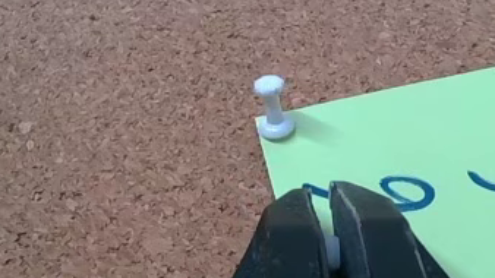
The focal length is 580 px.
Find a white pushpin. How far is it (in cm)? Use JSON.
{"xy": [276, 126], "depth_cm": 12.5}
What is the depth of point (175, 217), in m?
0.118
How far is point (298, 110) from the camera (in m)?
0.131
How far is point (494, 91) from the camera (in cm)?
12.6
